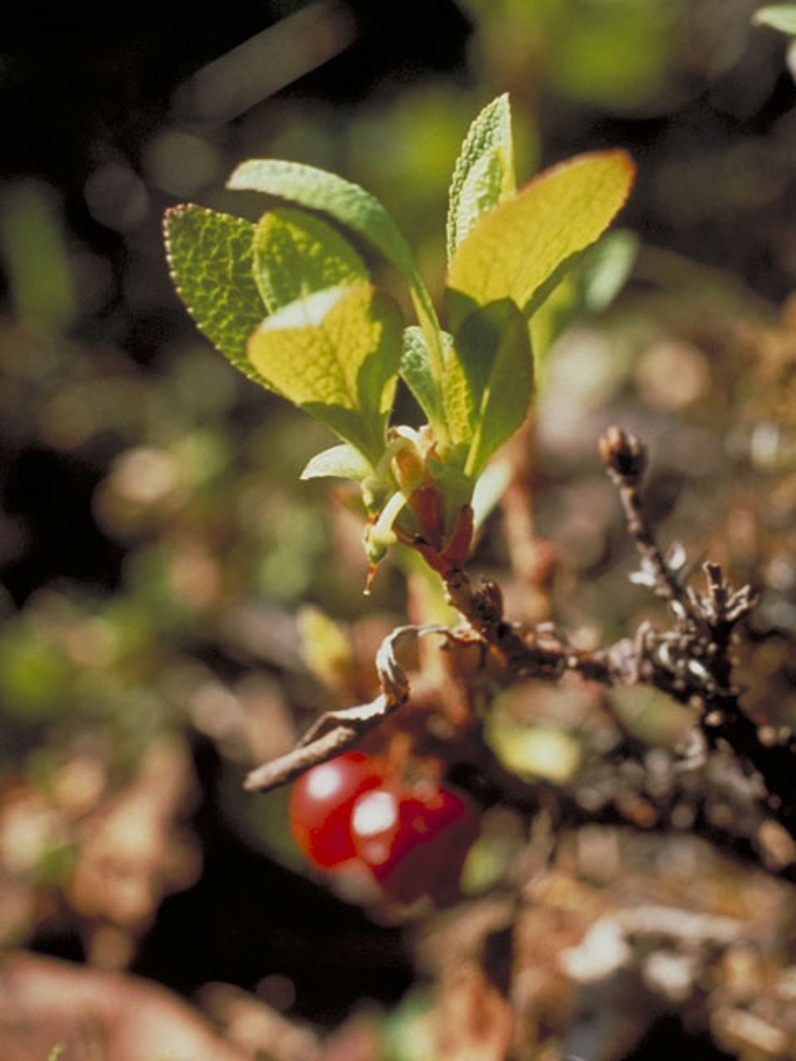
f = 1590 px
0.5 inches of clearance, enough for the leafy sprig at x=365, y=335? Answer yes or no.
No

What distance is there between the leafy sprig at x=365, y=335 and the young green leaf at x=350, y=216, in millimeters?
Roughly 8 millimeters

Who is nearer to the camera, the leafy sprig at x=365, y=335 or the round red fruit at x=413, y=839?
The leafy sprig

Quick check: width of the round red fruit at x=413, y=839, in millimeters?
Roughly 10 millimeters

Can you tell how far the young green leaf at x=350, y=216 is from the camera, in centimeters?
Roughly 10.0 centimeters

